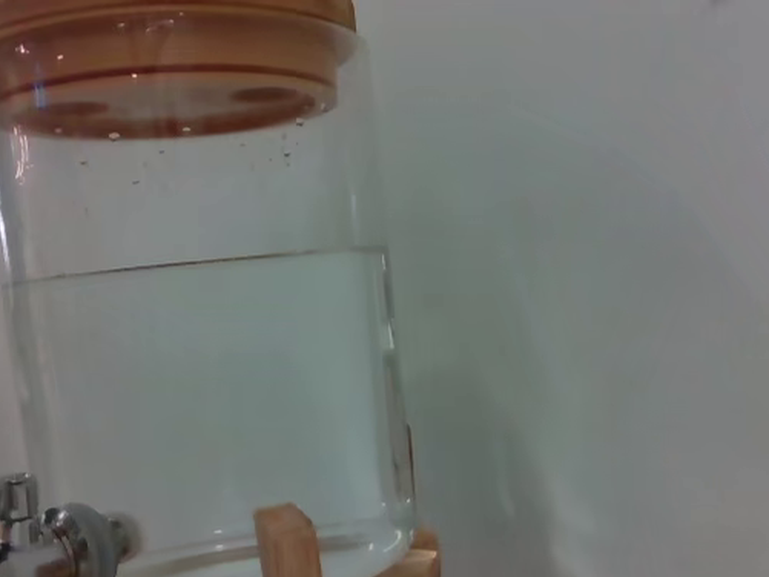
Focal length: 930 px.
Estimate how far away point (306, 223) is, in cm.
33.5
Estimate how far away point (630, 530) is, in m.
0.434
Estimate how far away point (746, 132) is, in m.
0.367
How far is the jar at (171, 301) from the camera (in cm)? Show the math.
Real size ≈ 14.1 cm
Opposite edges: (9, 319), (389, 278)
Apparent size = √((389 - 9)² + (319 - 278)²) = 382 px
Depth = focal length · real size / apparent size = 930 · 14.1 / 382 = 34.3 cm
